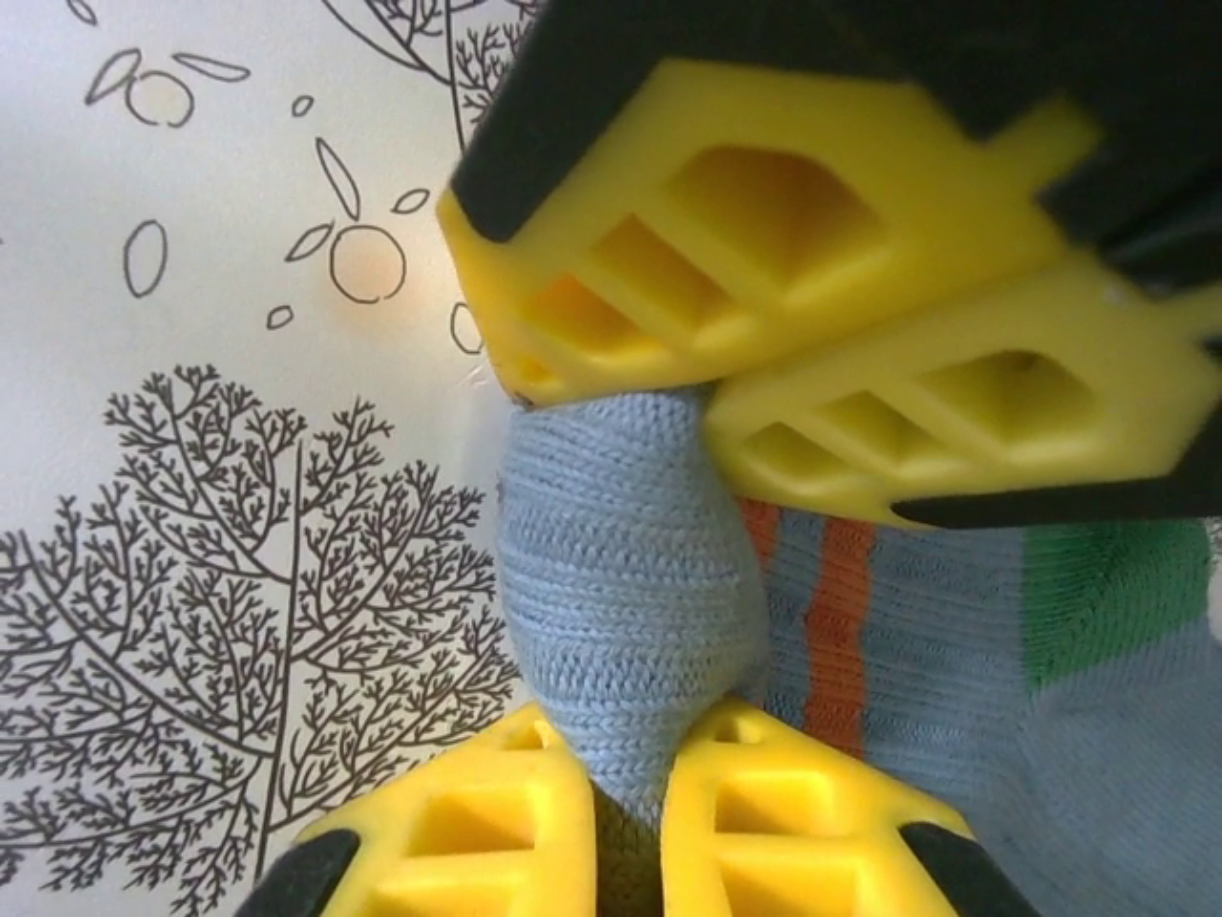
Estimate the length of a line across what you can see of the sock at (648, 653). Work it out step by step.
True size ~ 2.8 cm
Opposite edges: (523, 676), (767, 632)
Apparent size = sqrt((767 - 523)**2 + (676 - 632)**2) = 248 px
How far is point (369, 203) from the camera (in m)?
0.087
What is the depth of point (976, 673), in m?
0.124
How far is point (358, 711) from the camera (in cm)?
9.0
